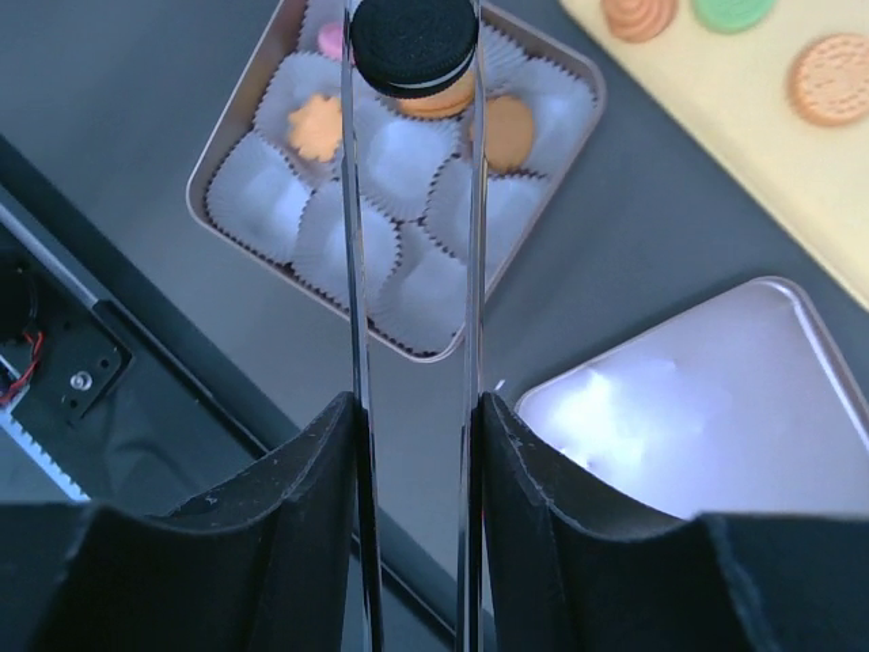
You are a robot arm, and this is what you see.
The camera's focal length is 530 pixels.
Horizontally in the image, is the round orange cookie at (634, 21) on the left or the right of the white paper cup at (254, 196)?
right
Hey, if I nudge the gripper 300 mm forward, are the fingertips going to end up short of the white paper cup?
no
To reach the round orange cookie, which vertical direction in the picture must the white paper cup travel?
up
